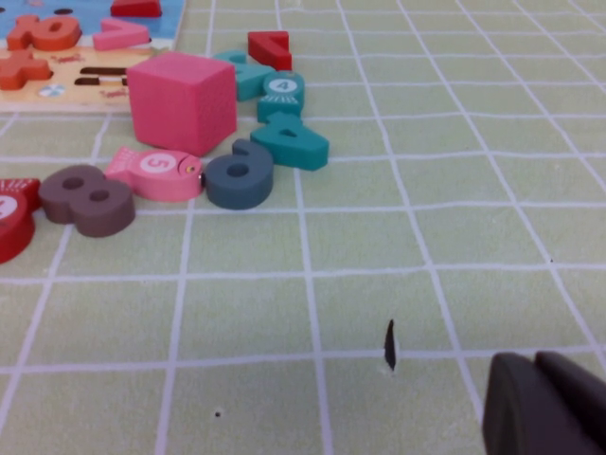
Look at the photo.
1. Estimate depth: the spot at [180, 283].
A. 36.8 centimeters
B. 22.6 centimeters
B
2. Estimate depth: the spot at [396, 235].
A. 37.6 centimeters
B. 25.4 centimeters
B
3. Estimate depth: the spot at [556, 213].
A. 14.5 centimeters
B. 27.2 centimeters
B
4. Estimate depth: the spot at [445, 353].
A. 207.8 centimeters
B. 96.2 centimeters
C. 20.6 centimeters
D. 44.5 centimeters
C
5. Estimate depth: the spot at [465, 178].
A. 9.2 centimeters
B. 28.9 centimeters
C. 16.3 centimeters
B
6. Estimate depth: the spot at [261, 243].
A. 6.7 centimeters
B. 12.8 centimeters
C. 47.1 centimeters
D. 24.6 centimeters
D
